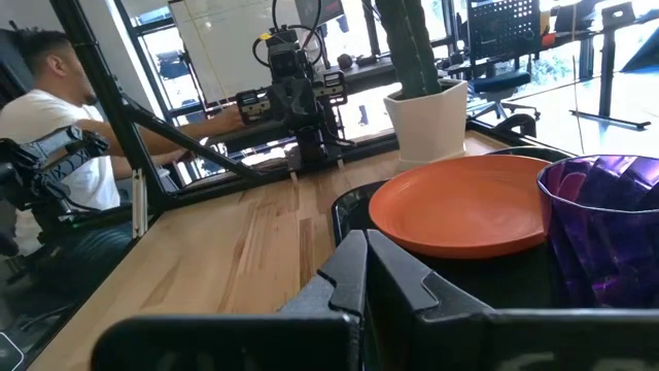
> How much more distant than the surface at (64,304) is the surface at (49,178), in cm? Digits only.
20.9
